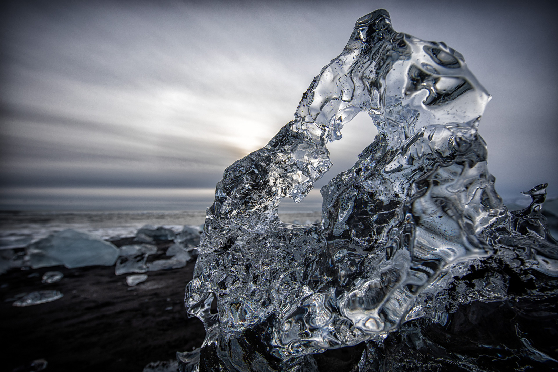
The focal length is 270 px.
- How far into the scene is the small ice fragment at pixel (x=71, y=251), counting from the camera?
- Looks like 313.8 centimeters.
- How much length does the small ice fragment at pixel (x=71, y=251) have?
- close to 110.0 centimeters
